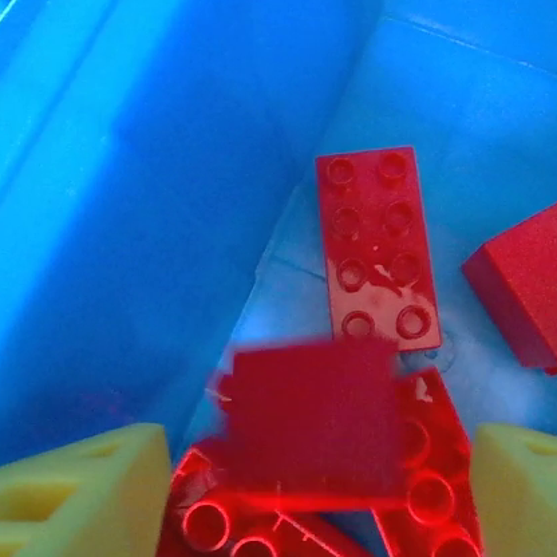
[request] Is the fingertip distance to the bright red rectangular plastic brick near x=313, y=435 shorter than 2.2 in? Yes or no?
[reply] Yes.
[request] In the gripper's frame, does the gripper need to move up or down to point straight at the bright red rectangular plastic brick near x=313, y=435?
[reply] Down.
